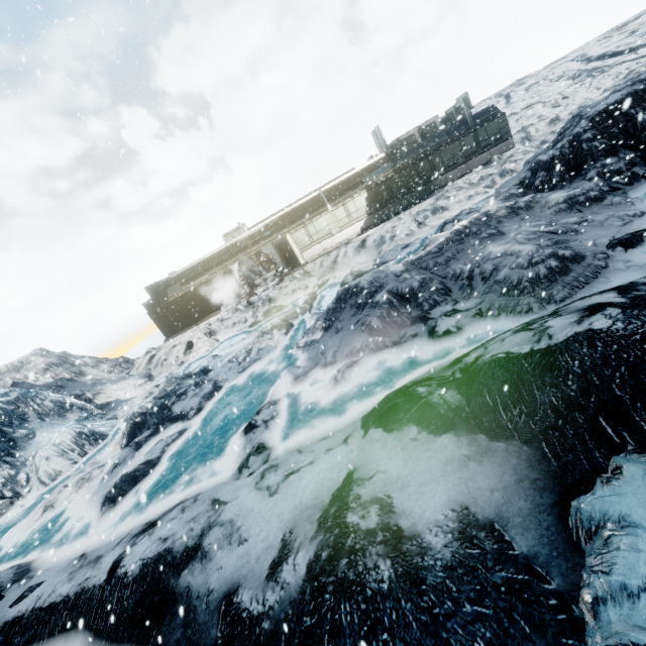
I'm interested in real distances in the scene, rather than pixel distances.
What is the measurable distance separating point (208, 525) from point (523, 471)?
589 centimetres

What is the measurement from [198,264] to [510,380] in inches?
1135

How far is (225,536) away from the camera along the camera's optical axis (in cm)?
611

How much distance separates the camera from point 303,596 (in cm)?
428

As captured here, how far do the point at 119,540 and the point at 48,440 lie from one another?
12321 mm

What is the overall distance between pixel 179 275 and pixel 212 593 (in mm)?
28492

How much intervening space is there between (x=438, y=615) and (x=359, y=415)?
4501mm

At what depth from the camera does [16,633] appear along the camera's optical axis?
693cm

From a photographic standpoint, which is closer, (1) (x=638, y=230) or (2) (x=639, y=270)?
(2) (x=639, y=270)

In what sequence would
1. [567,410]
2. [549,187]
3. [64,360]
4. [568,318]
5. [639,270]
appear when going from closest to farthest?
[567,410], [568,318], [639,270], [549,187], [64,360]

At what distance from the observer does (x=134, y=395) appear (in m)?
20.6

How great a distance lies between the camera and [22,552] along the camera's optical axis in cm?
1066

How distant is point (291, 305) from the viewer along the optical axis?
21500mm

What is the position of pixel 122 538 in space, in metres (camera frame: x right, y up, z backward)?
(-5.00, -5.37, -8.05)

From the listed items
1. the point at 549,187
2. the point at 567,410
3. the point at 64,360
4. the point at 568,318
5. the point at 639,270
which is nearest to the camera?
the point at 567,410

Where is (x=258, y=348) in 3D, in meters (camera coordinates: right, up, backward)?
(-3.16, -1.27, -15.92)

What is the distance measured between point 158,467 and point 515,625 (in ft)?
34.9

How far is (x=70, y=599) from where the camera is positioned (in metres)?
6.91

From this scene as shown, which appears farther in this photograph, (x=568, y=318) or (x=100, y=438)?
(x=100, y=438)

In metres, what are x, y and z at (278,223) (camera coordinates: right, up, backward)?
(-3.89, 8.61, -27.97)

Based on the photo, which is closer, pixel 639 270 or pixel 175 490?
pixel 639 270

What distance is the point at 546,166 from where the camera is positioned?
14.3 m

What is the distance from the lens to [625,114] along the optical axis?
12914 millimetres
